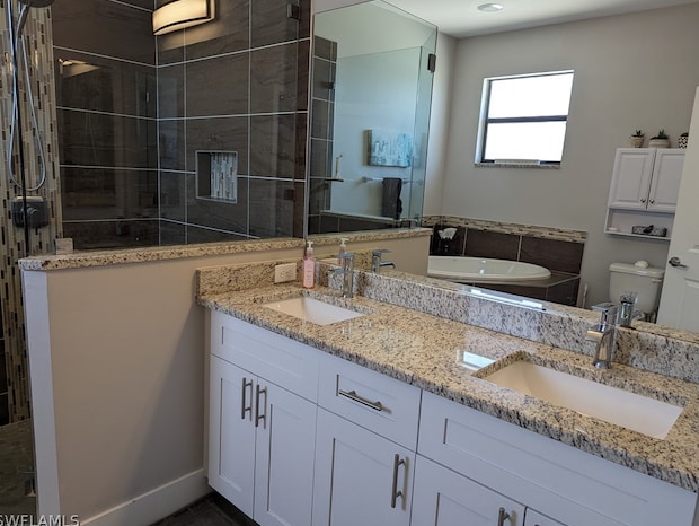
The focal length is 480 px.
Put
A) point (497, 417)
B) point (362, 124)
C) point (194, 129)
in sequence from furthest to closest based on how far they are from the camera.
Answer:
point (194, 129) → point (362, 124) → point (497, 417)

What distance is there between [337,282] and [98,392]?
96 centimetres

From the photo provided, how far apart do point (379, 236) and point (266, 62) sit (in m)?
1.00

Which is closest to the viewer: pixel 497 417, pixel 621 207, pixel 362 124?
pixel 497 417

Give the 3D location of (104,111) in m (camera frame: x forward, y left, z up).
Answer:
(2.66, 1.36, 0.84)

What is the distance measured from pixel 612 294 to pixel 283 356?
3.23 feet

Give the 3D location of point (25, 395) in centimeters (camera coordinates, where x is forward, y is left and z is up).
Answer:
(236, 159, -65)

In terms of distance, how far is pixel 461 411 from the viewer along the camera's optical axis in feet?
3.64

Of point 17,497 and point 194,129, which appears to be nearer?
point 17,497

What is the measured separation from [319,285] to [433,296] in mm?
568

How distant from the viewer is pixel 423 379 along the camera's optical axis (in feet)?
3.77

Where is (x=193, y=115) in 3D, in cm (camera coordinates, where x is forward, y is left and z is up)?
(270, 88, 83)

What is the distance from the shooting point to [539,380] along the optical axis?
52.2 inches

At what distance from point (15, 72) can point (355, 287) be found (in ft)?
5.87

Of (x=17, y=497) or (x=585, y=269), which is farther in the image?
(x=17, y=497)

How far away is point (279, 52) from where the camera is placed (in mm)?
2180

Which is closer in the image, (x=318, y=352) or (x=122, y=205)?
(x=318, y=352)

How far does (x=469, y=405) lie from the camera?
1076 mm

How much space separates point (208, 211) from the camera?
2624 millimetres

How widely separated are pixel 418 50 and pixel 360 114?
412 mm

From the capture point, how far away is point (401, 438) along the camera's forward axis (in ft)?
4.06

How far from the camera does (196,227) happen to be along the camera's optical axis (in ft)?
8.50

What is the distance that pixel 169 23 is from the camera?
2.71 meters
